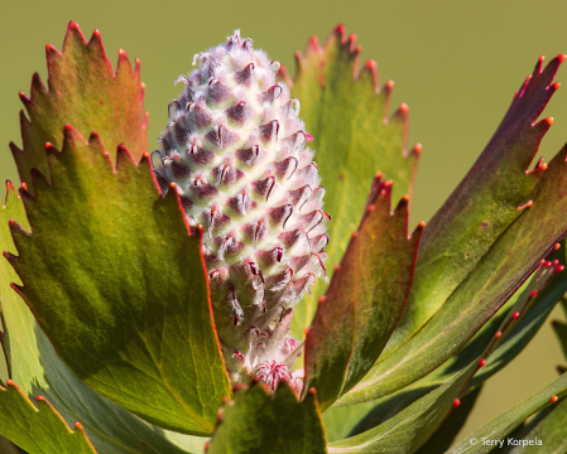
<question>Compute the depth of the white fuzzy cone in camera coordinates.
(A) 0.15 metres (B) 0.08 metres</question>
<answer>A</answer>
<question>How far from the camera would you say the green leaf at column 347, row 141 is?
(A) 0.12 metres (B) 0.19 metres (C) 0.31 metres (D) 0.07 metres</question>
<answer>B</answer>
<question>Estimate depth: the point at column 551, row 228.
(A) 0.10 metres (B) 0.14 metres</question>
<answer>B</answer>
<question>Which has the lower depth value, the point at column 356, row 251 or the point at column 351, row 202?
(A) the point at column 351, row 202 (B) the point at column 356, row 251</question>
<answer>B</answer>
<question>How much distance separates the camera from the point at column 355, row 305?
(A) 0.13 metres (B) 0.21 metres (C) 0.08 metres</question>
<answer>A</answer>
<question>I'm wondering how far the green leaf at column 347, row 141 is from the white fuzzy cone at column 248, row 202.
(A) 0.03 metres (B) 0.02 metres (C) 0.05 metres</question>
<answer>C</answer>
